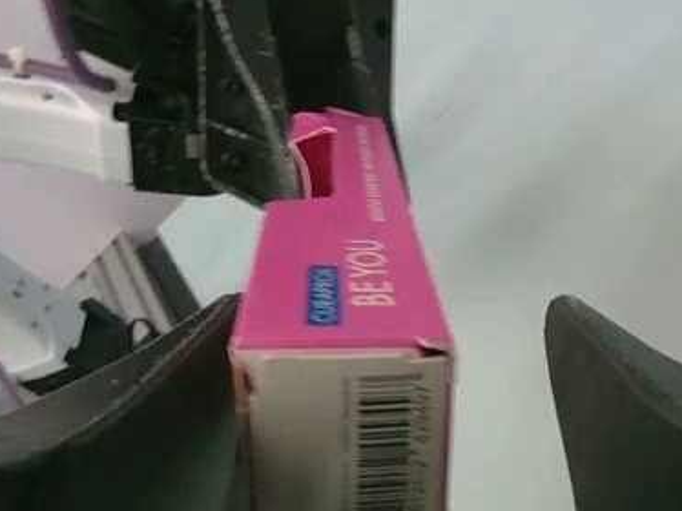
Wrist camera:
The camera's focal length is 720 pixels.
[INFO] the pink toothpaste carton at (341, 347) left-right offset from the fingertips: Left by 0.8 centimetres
